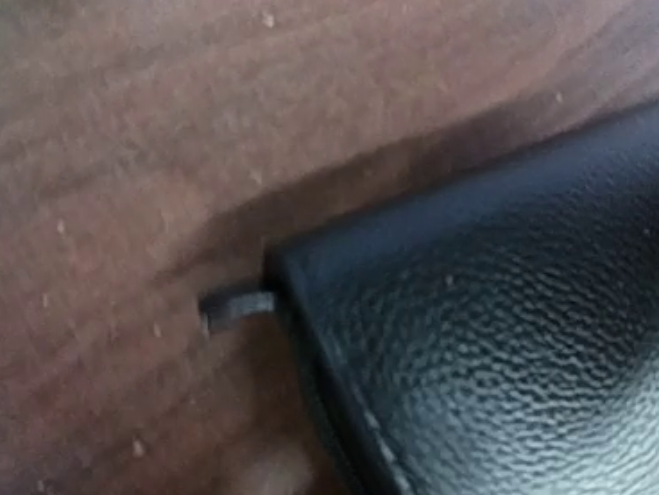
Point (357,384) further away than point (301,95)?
No.

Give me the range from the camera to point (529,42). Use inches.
Looks like 6.0 inches.

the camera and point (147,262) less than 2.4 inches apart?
No.

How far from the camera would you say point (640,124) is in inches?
Maybe 5.2 inches.

